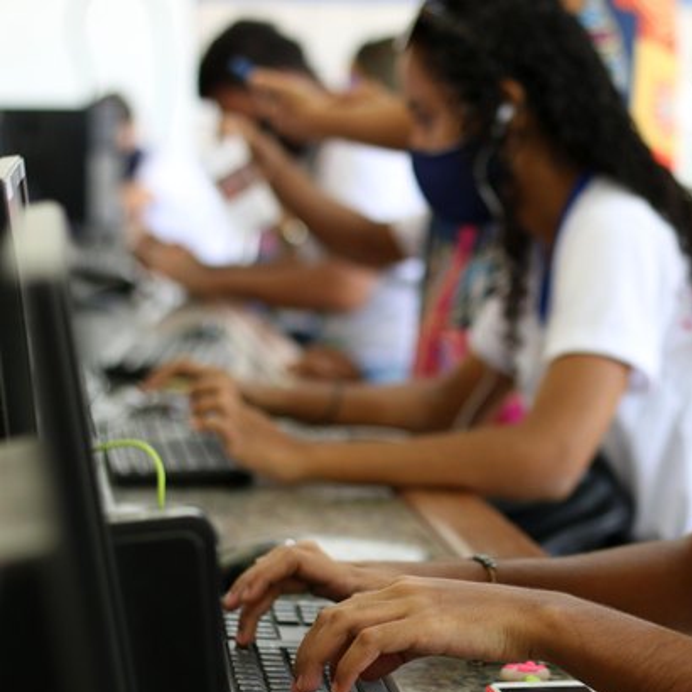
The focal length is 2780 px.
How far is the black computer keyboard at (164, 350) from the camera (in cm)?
389.3
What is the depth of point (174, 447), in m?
2.543
